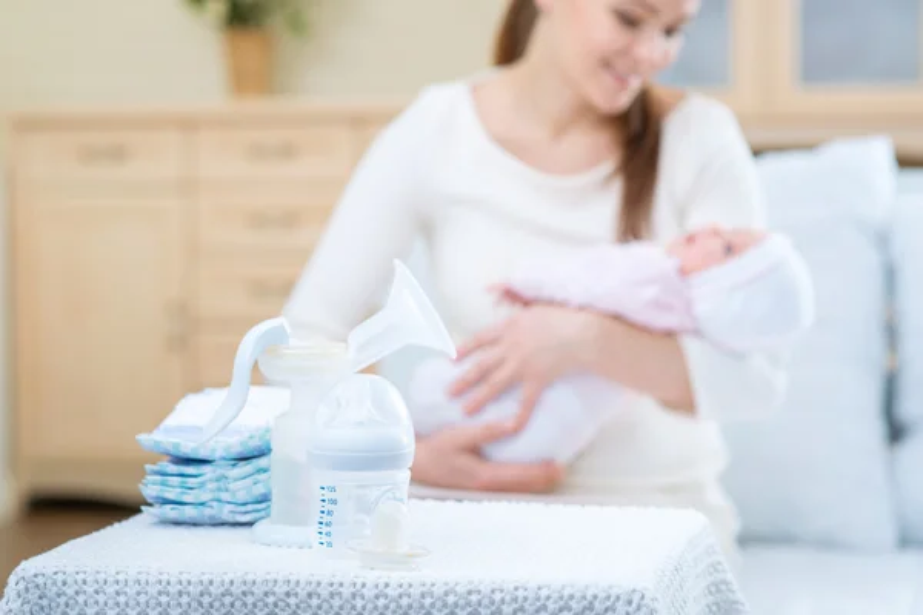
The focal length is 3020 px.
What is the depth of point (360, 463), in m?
2.186
